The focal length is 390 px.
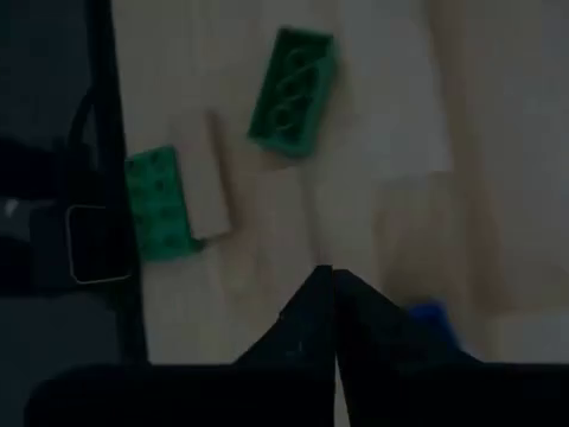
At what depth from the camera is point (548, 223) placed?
192 millimetres

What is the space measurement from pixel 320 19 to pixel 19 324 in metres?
0.283

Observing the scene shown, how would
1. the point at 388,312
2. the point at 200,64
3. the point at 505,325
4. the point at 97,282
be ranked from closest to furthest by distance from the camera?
the point at 388,312, the point at 505,325, the point at 97,282, the point at 200,64

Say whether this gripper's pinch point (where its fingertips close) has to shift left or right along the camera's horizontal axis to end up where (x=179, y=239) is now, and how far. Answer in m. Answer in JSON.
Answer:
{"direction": "left", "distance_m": 0.074}

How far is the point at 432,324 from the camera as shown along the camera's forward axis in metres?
0.183

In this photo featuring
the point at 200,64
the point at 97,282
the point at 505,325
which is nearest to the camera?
the point at 505,325

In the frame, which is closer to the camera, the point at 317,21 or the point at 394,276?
the point at 394,276

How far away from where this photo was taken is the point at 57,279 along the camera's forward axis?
0.661 feet

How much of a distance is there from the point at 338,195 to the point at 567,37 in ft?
0.474

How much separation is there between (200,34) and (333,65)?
0.093m

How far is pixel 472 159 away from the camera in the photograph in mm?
203

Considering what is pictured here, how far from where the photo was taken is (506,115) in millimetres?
200

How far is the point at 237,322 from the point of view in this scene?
23.1 cm

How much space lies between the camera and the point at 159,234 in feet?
0.739

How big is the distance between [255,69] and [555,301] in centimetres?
21.0

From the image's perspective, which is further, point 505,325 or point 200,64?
point 200,64

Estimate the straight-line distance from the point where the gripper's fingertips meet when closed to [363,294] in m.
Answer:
0.023

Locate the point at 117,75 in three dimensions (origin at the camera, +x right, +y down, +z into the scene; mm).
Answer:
(-112, -93, 264)

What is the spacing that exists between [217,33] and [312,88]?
8.2cm

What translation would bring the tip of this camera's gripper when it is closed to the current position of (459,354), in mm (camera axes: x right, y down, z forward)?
(13, 4, -48)

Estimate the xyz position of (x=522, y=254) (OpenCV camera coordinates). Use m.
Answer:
(0.123, 0.021, 0.194)

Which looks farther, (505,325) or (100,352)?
(100,352)

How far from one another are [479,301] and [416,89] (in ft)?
0.393

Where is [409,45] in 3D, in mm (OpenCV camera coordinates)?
(71, -95, 215)

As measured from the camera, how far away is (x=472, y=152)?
203mm

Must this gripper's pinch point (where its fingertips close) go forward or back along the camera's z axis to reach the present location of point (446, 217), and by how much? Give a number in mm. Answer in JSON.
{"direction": "forward", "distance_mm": 96}

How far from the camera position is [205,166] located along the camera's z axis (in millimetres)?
227
